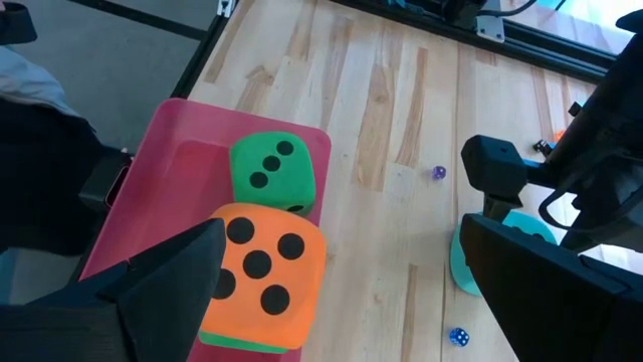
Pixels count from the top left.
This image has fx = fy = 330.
> In the camera's view, would moving the gripper a little to the right bring it sideways nearer to the bright green die at pixel 271,173?
A. yes
B. no
B. no
> In a 180-degree rotated copy of this photo, is the gripper to the right of the bright green die at pixel 271,173?
A. yes
B. no
B. no
> Relative to the orange-red die at pixel 263,277, does the bright green die at pixel 271,173 belong to the foreground or the background of the shot?
A. the foreground
B. the background
B. the background
